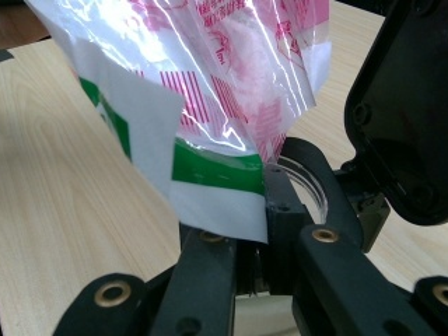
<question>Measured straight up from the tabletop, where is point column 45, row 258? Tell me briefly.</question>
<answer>Relative to the tabletop, the height of point column 45, row 258 is 0.0 inches.</answer>
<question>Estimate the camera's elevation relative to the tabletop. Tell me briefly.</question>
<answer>The camera is 7.4 inches above the tabletop.</answer>
